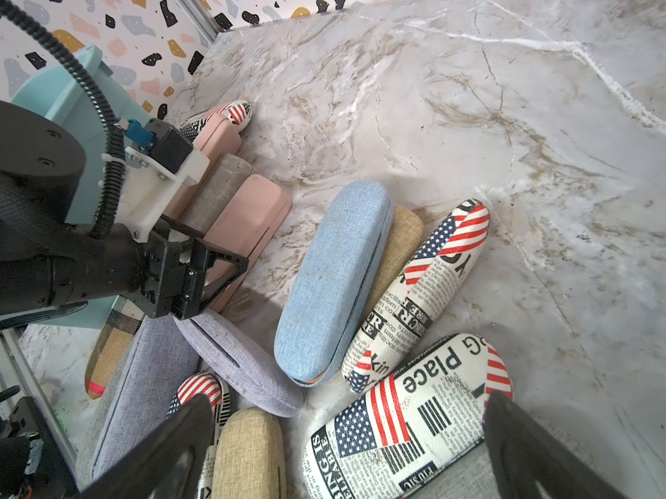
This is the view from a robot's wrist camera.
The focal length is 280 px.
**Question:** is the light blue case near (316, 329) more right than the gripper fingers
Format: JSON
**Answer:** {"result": false}

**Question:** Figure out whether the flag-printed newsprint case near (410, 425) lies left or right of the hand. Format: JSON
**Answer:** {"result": "right"}

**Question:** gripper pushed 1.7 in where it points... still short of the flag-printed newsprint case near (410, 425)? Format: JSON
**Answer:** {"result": true}

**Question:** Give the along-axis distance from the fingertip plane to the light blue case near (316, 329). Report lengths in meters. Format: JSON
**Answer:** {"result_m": 0.090}

